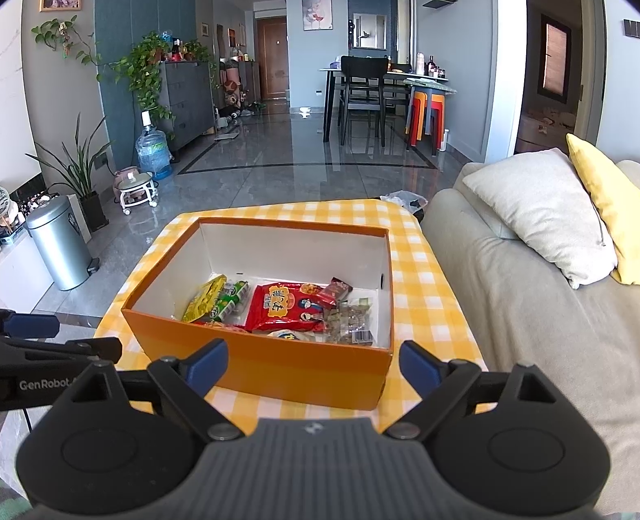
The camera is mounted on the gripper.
**Question:** is the box located at (278, 363) nearer to camera compared to the pale cushion located at (539, 212)
(Y/N)
**Answer:** Y

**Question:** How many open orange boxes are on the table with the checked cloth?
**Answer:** There is one open orange box on the table.

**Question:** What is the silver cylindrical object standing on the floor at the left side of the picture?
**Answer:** It is a metal trash can with a dark lid and a foot pedal.

**Question:** Could you estimate how far the beige sofa located at (523, 306) is from the camera? No need to be exact. Answer in a sentence.
**Answer:** From the lens, the beige sofa located at (523, 306) is about 19 inches away.

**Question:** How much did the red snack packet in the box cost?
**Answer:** I can't tell what the red packet cost from the photo.

**Question:** What's the distance to point (336, 370) from the camera position? No need to be exact. Answer in a sentence.
**Answer:** The z-distance from the camera to point (336, 370) is 11 inches.

**Question:** Point (506, 73) is how far from the camera? No need to be exact. Answer in a sentence.
**Answer:** Measured from the camera, point (506, 73) is 62 inches away.

